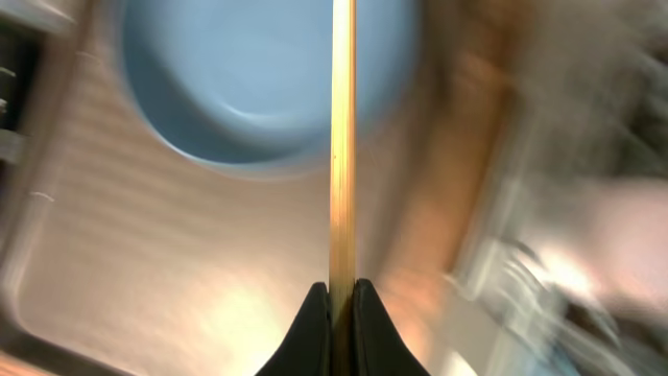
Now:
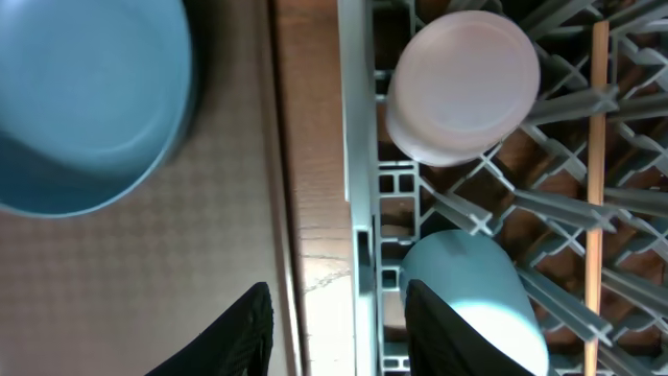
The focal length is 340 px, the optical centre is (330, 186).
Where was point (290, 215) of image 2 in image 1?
[383, 246]
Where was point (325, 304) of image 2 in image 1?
hidden
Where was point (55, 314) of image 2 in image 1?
[112, 241]
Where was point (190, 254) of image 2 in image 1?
[273, 241]
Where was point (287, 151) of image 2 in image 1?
[406, 189]
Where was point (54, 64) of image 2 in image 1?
[233, 20]
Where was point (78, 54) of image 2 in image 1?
[258, 22]
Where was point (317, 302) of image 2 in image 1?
hidden
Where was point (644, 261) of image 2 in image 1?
out of view
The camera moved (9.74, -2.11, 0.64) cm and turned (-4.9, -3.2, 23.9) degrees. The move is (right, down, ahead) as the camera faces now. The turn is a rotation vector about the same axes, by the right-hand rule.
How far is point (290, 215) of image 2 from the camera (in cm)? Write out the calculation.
Same point in image 1: (383, 246)
Lens distortion: small
With the camera's turn undone = (383, 246) rotated by (4.9, 3.2, -23.9) degrees = (416, 187)
Parallax in x = 416 - 290 = 126 px
Pixels from centre = 416 - 330 = 86 px
Depth = (focal length * move right - pixels from centre * move ahead) / parallax = (340 * 9.74 - 86 * 0.64) / 126 = (3311.6 - 55.04) / 126 = 3256.56 / 126 = 25.8 cm
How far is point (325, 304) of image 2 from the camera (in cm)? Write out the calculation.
Same point in image 1: hidden, so can't triangulate
Depth by eye: about 26.4 cm
